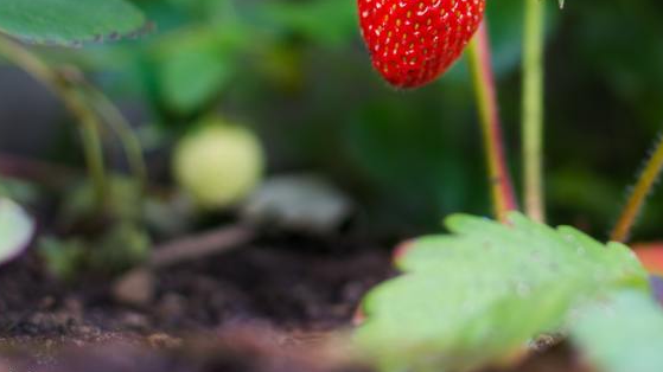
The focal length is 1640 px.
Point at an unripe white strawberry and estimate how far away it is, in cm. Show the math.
Location: (218, 164)
Endpoints: (173, 177), (263, 152)
Size in the image = sqrt((263 - 173)^2 + (177 - 152)^2) = 93 px
Real size: about 2.2 cm
Distance = focal length * real size / size in the image = 1640 * 2.2 / 93 = 38.8 cm
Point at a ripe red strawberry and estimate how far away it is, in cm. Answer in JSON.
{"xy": [419, 13], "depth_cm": 26.3}
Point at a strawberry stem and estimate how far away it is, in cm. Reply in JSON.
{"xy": [534, 74], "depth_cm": 33.0}
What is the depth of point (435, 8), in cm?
26.3
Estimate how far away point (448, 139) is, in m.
0.419
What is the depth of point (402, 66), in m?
0.270
